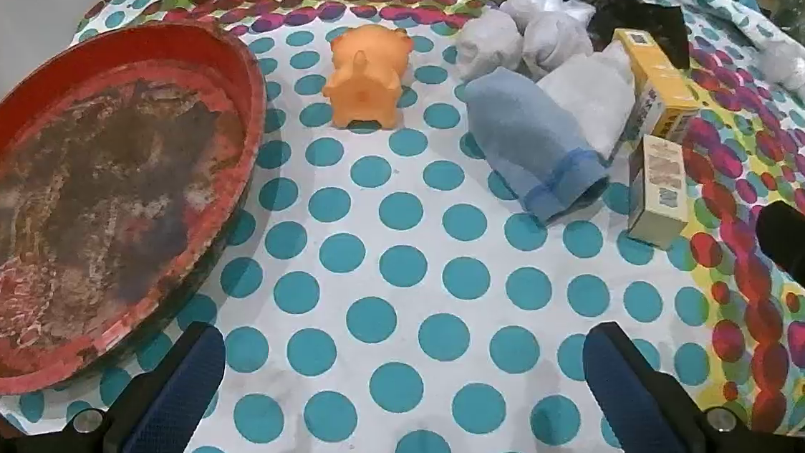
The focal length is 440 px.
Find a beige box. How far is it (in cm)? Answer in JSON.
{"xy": [659, 186], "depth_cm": 22.1}
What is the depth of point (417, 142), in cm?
28.2
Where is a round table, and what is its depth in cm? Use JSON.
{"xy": [405, 287], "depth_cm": 22.4}
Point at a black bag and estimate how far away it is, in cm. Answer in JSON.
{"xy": [642, 19], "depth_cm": 31.5}
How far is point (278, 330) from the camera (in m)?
0.210
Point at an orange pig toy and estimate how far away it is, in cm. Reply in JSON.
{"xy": [370, 76], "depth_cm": 25.8}
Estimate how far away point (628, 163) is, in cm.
26.9
